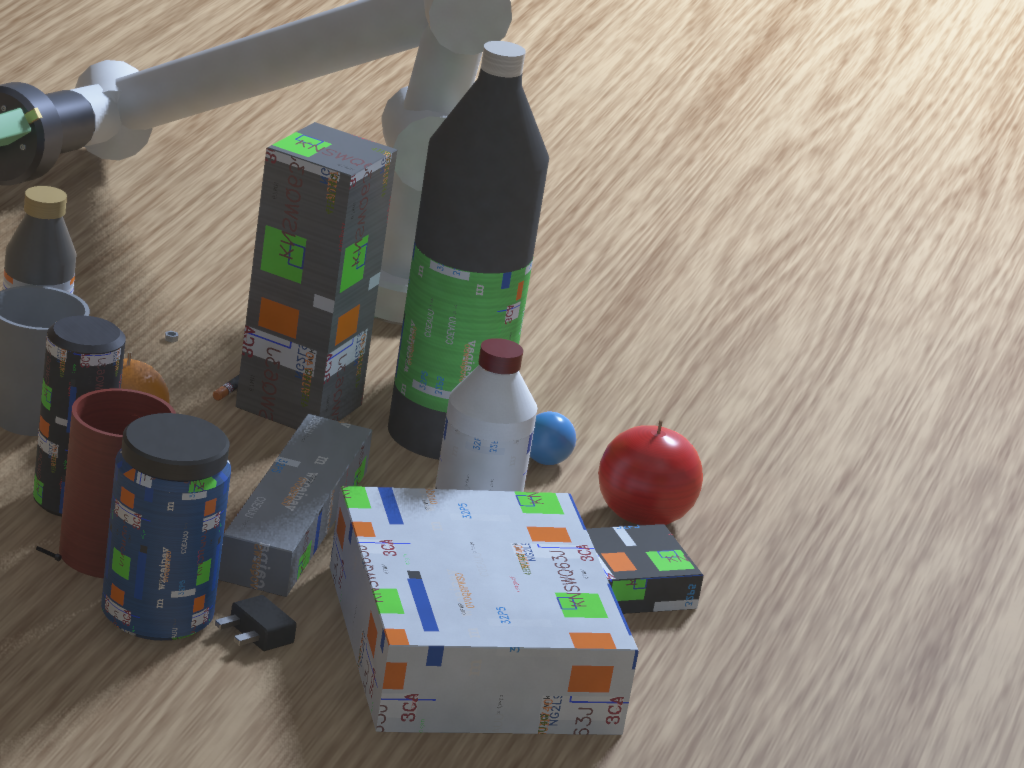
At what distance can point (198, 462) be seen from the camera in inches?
75.72

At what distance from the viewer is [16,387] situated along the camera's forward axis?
7.149 ft

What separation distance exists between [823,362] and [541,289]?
0.245 meters

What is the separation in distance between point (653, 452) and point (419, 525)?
0.223m

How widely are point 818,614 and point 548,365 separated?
390 mm

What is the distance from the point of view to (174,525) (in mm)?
1934

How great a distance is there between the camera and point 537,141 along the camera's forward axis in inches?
85.82

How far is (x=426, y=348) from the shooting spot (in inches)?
87.68

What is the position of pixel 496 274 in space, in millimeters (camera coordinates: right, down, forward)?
(-11, -79, 2196)

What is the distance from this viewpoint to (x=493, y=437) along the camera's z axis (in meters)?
2.114

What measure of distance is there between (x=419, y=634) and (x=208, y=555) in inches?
6.08

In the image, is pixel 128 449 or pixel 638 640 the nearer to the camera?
pixel 128 449

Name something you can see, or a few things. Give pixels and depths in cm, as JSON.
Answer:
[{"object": "box", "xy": [647, 568], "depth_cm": 210.1}]

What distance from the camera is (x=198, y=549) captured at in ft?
6.400

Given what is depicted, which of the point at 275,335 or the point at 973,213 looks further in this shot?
the point at 973,213

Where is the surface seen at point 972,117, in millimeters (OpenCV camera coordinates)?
(467, -270, 3090)

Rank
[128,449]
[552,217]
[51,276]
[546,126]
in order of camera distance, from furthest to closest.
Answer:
1. [546,126]
2. [552,217]
3. [51,276]
4. [128,449]

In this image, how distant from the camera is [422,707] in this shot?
6.292ft
